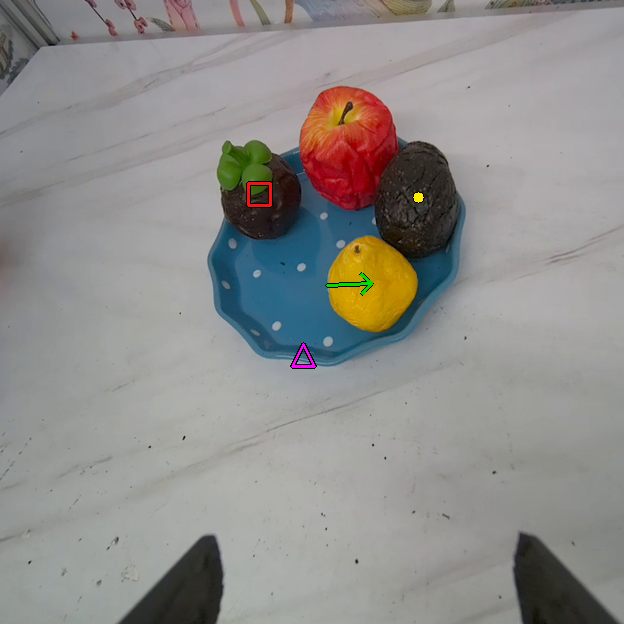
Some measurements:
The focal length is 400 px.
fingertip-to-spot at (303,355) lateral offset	Left by 4.4 centimeters.
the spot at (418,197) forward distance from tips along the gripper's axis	19.5 centimeters.
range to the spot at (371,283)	23.7 centimeters.
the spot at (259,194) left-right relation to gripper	Left.
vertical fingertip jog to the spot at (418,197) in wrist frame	Up by 5.0 centimeters.
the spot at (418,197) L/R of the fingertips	Right.
